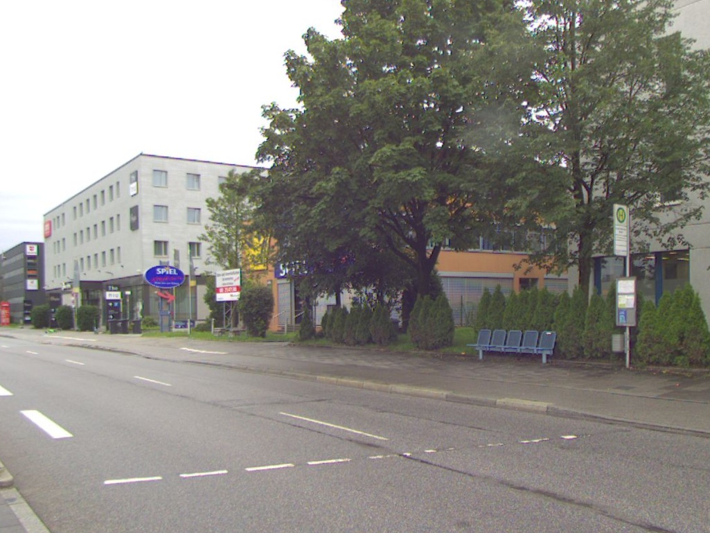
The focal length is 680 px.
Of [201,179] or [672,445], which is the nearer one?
[672,445]

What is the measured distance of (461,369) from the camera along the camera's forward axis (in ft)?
51.0

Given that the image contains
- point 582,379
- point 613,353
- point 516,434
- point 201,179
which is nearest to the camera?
point 516,434

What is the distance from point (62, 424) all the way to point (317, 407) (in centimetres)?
379

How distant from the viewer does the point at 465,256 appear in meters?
40.8

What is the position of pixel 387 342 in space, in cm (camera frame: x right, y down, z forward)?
(108, 243, 2268)

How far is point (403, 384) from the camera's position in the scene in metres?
14.1

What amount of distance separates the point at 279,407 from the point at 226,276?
24718 millimetres

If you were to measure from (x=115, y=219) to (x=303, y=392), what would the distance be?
60202 millimetres

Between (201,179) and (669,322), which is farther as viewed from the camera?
(201,179)

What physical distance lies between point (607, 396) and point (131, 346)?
10.7 meters

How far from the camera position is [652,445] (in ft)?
25.2

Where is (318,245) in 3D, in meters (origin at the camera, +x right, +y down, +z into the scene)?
(-1.41, -0.77, 26.28)

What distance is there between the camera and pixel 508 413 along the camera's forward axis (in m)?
10.2

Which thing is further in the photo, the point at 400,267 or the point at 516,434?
the point at 400,267

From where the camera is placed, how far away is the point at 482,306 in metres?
19.1

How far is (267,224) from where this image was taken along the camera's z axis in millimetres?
29112

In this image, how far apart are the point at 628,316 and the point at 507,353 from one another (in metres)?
3.61

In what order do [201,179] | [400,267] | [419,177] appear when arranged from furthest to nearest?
1. [201,179]
2. [400,267]
3. [419,177]

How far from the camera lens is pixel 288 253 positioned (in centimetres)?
2834

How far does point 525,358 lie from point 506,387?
4540 millimetres

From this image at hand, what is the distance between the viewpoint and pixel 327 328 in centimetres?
2585

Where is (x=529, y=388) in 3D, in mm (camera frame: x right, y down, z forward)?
(3175, 2142, 12341)
